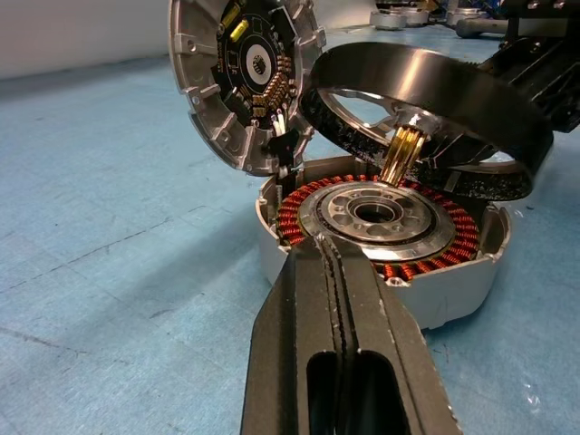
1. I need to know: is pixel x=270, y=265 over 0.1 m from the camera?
Yes.
